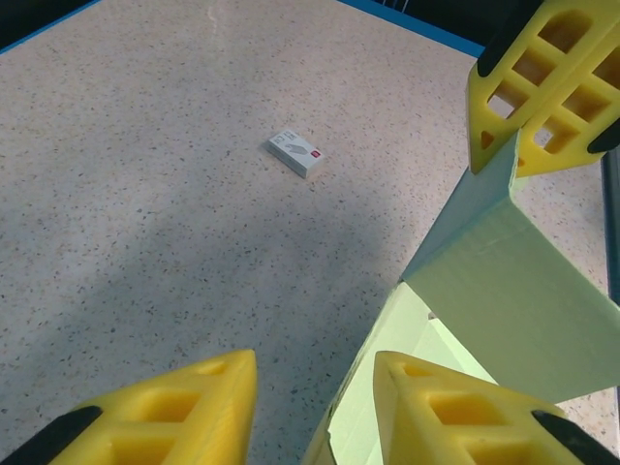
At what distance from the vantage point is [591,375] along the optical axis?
8.3 centimetres

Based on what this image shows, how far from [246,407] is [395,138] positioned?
42.1 cm

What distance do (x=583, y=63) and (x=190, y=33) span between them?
0.506m

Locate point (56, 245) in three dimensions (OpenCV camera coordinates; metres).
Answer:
(-0.209, 0.011, 0.309)

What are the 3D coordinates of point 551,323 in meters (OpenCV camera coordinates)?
(0.054, 0.020, 0.084)

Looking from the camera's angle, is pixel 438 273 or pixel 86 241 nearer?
pixel 438 273

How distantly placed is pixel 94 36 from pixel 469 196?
1.710 feet

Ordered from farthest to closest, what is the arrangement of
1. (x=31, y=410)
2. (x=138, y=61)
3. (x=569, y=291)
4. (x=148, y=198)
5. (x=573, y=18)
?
(x=138, y=61) > (x=148, y=198) > (x=31, y=410) > (x=573, y=18) > (x=569, y=291)

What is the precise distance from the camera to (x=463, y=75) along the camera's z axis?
0.563 m

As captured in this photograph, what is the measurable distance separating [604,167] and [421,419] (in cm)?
59.5

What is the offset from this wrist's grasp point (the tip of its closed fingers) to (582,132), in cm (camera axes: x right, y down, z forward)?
(8.4, -6.5, 2.4)

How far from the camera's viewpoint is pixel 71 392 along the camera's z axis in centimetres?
25.5

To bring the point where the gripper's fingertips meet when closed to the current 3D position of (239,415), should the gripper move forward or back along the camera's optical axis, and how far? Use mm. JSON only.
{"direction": "back", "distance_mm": 17}

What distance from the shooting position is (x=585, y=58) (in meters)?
0.108

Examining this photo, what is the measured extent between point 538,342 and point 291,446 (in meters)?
0.224

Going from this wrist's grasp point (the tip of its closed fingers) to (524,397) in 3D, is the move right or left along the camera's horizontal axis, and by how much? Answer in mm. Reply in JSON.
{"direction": "right", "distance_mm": 37}

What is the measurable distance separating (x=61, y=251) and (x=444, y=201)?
0.371 metres

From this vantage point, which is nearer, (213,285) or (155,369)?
(155,369)

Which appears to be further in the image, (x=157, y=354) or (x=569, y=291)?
(x=157, y=354)

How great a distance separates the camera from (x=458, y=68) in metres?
0.571

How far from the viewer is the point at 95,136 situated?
37.8cm

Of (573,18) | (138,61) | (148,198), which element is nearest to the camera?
(573,18)

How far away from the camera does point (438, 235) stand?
10.9 cm

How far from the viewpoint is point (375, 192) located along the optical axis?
403 millimetres

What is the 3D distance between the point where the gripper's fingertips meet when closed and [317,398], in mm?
209

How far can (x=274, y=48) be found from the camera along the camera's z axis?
514 millimetres

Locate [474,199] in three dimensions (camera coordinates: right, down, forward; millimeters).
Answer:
(46, -9, 106)
